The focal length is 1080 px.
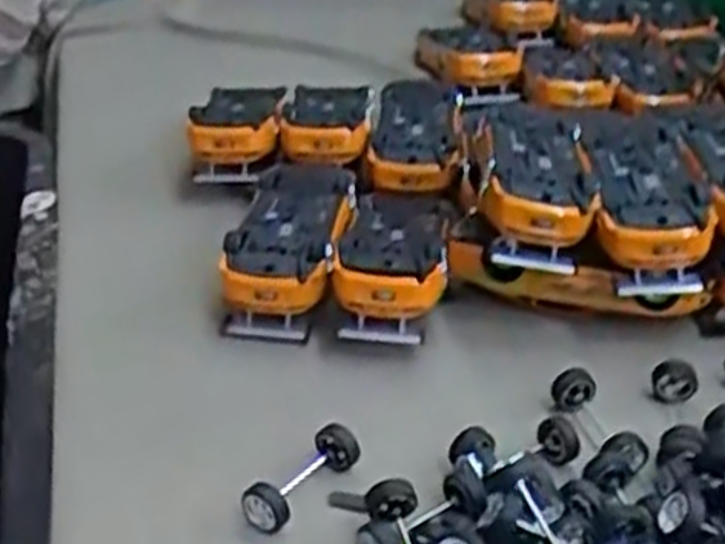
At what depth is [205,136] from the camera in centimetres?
60.2

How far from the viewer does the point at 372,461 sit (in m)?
0.454

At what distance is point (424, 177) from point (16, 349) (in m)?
0.232

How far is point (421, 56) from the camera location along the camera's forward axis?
0.774 m

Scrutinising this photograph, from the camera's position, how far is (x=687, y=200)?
0.496 meters

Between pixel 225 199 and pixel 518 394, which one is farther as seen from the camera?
pixel 225 199

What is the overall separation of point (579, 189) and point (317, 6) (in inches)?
17.63

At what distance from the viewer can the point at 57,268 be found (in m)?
0.570

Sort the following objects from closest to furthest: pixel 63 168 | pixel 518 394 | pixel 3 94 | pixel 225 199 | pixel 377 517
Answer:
1. pixel 377 517
2. pixel 518 394
3. pixel 225 199
4. pixel 63 168
5. pixel 3 94

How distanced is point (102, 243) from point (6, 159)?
0.447 feet

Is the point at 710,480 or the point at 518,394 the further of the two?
the point at 518,394

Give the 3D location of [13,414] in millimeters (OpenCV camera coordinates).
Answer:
(-157, 64, 485)

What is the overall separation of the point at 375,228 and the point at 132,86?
243 millimetres

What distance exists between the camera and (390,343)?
508 mm

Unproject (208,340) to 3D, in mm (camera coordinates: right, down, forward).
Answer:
(-74, 33, 521)

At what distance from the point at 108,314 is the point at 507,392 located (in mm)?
206

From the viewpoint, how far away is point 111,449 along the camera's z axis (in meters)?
0.474

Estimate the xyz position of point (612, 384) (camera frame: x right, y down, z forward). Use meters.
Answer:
(0.116, 0.052, 0.504)

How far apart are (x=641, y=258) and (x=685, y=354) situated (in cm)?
5.3

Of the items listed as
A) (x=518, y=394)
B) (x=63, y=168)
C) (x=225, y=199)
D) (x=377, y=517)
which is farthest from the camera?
(x=63, y=168)

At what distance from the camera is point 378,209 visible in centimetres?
56.4

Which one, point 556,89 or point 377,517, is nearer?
point 377,517

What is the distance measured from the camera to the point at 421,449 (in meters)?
0.453
